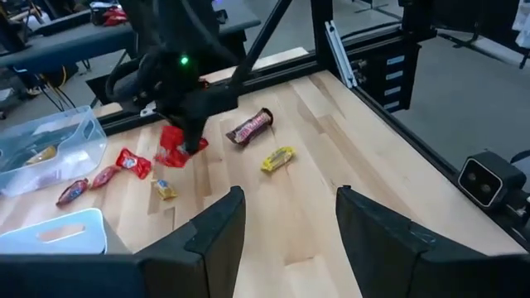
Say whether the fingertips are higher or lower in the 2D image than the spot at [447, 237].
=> Higher.
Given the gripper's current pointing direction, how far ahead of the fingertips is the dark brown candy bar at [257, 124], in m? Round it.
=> 0.37 metres.
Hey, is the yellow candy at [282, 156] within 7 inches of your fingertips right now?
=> Nope.
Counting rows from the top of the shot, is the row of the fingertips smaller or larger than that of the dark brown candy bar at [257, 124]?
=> Larger.
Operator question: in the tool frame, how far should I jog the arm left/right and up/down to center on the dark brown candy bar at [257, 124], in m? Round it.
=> Left 0.03 metres, down 0.06 metres.
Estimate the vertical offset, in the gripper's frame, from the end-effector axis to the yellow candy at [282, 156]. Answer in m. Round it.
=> Down 0.09 metres.
